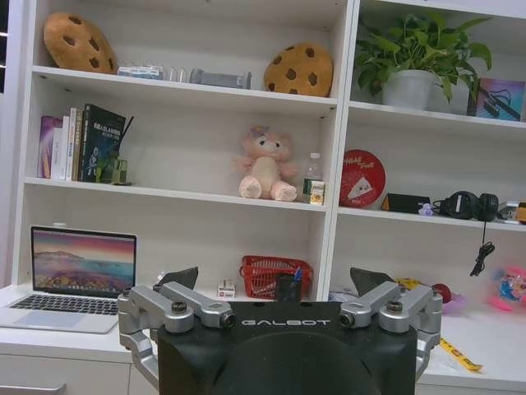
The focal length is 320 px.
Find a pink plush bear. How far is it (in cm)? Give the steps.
Position in the image: (269, 150)
Edge pixels: (236, 162), (291, 164)
Apparent size = sqrt((291 - 236)^2 + (164 - 162)^2) = 55 px
Physical size: about 20.0 cm
Depth = focal length * physical size / apparent size = 320 * 20.0 / 55 = 116.4 cm
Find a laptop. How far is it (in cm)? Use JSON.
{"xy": [83, 267], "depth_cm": 93.1}
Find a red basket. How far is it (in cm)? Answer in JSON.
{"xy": [258, 271], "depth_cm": 109.7}
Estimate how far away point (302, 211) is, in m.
1.274
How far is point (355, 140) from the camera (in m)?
1.274
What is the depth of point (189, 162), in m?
1.248
